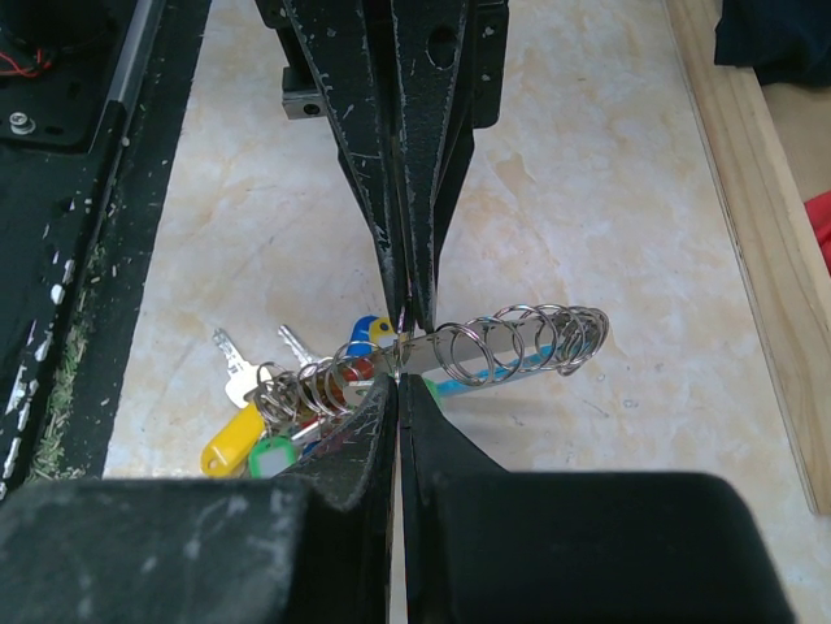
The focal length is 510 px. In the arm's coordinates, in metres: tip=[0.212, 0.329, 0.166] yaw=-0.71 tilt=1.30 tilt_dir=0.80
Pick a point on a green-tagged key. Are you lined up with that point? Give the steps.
Green-tagged key: pixel (273, 455)
Spot straight below the gripper: (347, 461)
Error right in the image ≈ -0.039 m
Error up in the image ≈ -0.003 m
Image right, in the arm's axes = (cos(yaw), sin(yaw)) = (cos(-0.71), sin(-0.71)) = (0.758, -0.652)
Image up, in the arm's axes = (-sin(yaw), cos(yaw)) = (0.652, 0.758)
Move = error right × image right + error up × image up = -0.039 × (0.758, -0.652) + (-0.003) × (0.652, 0.758) = (-0.032, 0.023) m
Goal = tip + move = (0.212, 0.329) + (-0.032, 0.023) = (0.180, 0.352) m
Length of the move = √((-0.032)² + 0.023²) = 0.039 m
Lined up (within 0.02 m)? 0.039 ≥ 0.02, so no
